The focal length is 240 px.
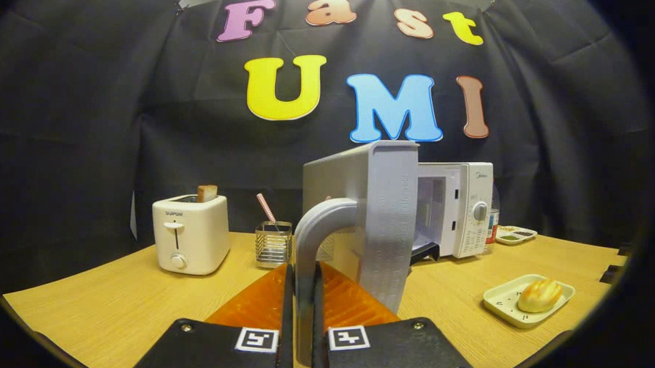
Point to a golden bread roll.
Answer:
[539,295]

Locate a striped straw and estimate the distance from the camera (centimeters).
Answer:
(266, 207), 57.2 centimeters

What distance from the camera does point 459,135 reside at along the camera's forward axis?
809 millimetres

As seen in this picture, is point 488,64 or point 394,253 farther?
point 488,64

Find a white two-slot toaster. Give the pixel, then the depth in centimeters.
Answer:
(191, 233), 39.1 centimeters

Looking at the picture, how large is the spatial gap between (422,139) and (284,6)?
919 millimetres

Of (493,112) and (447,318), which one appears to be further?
(493,112)

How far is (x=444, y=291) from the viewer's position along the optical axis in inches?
13.47

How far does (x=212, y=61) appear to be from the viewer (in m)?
0.78

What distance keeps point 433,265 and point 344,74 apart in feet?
2.50

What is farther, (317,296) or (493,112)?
(493,112)

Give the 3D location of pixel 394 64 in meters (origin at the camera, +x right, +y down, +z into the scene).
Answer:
(0.274, -0.519, 0.796)

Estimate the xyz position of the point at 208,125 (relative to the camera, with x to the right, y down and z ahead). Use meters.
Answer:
(-0.433, -0.243, 0.780)

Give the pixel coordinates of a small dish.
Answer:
[516,234]

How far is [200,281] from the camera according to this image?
0.37m

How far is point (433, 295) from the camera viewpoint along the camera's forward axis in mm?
337

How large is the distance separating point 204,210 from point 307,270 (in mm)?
359

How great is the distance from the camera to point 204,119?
77.5 centimetres

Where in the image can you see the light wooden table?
(120, 308)

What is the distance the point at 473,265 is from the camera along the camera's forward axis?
0.43 meters

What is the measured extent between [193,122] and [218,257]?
2.018 ft

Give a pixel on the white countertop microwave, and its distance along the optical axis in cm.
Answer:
(456, 209), 47.9 cm

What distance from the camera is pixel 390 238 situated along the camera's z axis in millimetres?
127
